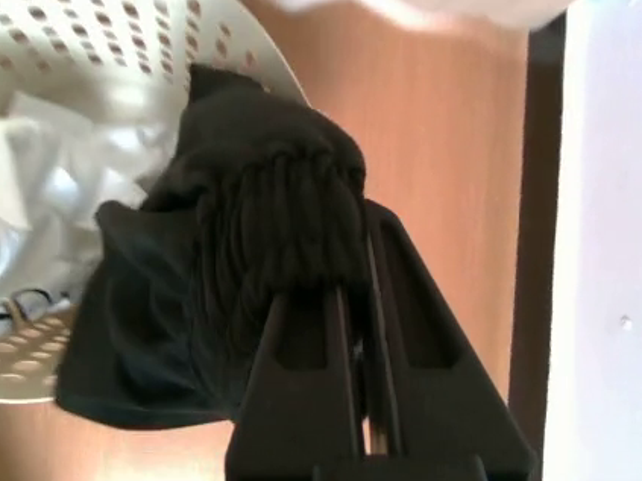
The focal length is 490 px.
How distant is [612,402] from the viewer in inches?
24.13

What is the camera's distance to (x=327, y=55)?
0.723 meters

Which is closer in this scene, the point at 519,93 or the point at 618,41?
the point at 618,41

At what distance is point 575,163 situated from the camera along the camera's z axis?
691mm

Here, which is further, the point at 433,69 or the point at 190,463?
the point at 433,69

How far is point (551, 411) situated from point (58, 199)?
2.243ft

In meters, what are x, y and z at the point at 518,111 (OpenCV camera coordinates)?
(0.313, -0.204, 0.780)

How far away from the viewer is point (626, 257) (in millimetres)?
603

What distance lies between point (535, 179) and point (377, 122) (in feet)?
0.851

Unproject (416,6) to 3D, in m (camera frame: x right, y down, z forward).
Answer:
(0.146, -0.356, 0.746)

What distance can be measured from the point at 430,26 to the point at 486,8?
0.084m

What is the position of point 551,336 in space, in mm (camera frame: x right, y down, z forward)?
(330, 137, 706)

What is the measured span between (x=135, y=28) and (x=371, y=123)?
13.88 inches

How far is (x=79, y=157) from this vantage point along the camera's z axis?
522mm

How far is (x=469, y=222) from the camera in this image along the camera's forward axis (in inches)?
29.64

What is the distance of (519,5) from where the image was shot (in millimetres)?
710

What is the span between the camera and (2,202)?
1.272 ft

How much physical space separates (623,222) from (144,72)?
24.18 inches

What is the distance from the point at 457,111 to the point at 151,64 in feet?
1.487

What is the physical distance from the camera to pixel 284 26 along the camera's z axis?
71.5 centimetres
